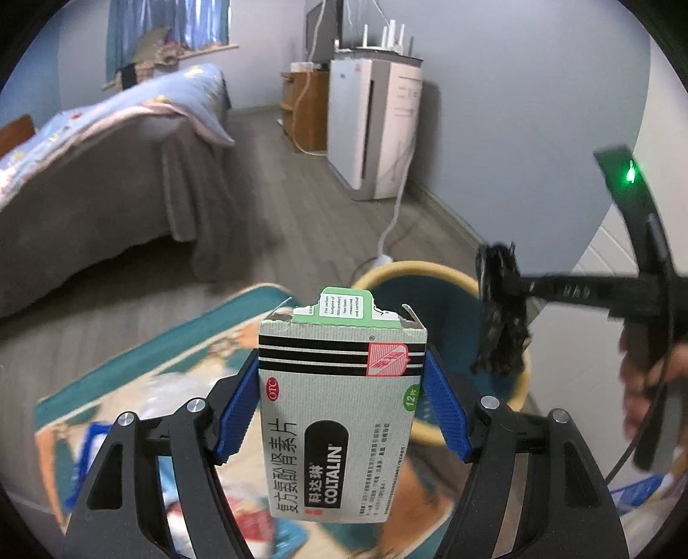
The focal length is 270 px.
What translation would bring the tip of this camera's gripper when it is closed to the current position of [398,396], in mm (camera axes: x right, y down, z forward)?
(23, 13, -26)

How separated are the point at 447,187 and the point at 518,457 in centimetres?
87.8

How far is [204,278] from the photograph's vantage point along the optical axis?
67.8cm

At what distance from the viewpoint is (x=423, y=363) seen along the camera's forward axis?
10.6cm

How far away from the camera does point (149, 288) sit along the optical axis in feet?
2.116

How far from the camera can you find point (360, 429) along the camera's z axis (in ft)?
0.340

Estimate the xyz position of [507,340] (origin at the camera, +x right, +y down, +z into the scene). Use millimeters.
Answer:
(142, 49, 196)

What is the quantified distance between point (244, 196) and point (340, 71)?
652 millimetres

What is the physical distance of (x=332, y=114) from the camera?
0.990 m

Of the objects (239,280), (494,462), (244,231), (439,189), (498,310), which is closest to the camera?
(494,462)

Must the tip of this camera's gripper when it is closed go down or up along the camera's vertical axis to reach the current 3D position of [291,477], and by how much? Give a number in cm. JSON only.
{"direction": "down", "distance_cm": 6.0}

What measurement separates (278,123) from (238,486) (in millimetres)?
2424

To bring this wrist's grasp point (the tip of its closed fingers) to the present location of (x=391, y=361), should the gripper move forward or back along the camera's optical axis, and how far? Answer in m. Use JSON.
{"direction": "back", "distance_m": 0.027}

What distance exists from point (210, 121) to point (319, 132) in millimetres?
963

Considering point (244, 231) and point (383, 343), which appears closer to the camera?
point (383, 343)

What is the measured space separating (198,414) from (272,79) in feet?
10.542

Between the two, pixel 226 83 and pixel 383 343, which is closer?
pixel 383 343

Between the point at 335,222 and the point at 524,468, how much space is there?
919 millimetres

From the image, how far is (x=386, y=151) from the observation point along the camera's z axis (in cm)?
88.9

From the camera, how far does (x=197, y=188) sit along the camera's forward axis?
0.544m

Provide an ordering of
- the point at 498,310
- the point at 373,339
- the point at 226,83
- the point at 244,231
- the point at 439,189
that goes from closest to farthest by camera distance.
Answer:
the point at 373,339 → the point at 498,310 → the point at 244,231 → the point at 439,189 → the point at 226,83

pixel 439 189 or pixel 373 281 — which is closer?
pixel 373 281

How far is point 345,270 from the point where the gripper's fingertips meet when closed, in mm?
620

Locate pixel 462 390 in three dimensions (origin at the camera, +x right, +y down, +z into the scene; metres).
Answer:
(0.042, 0.038, 0.082)

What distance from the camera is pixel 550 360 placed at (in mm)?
428

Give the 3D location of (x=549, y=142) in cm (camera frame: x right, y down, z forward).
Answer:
(50.5, -35.0, 43.4)

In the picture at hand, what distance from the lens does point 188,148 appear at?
0.481 meters
